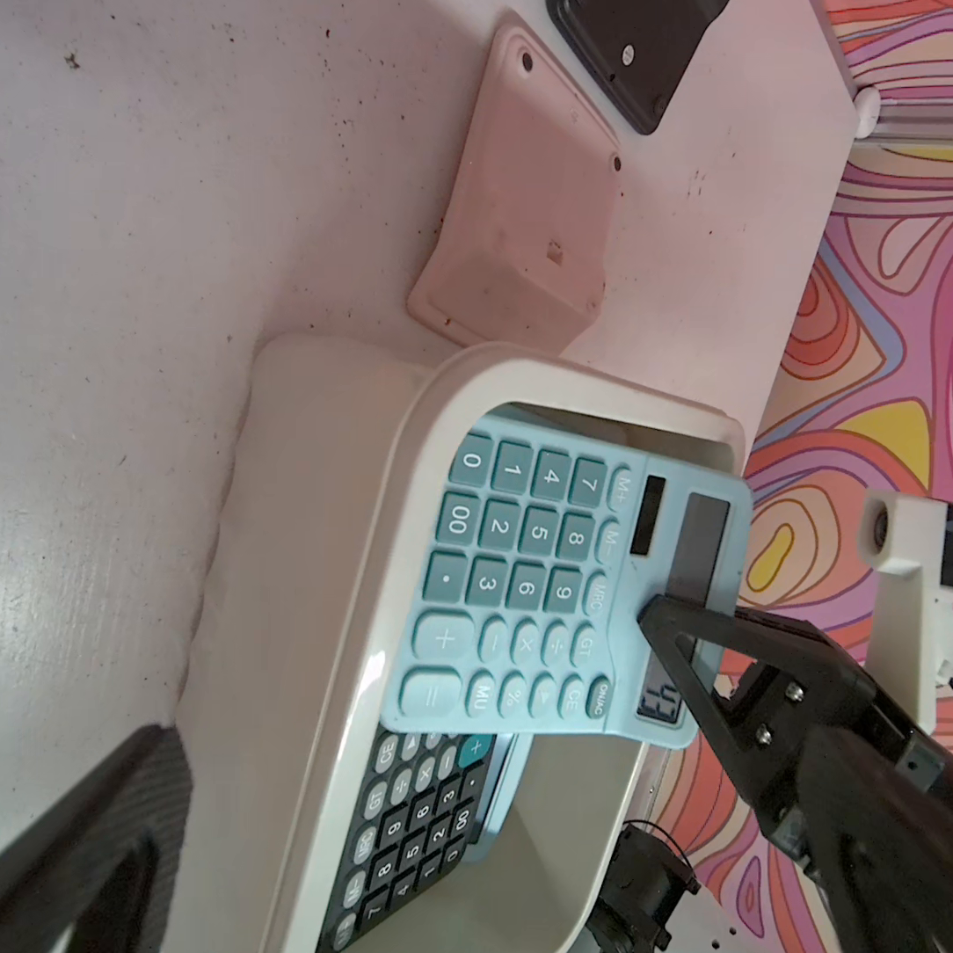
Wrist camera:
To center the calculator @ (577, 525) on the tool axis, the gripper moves 2 centimeters to the right and 6 centimeters down.
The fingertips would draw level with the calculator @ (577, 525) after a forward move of 15 centimeters.
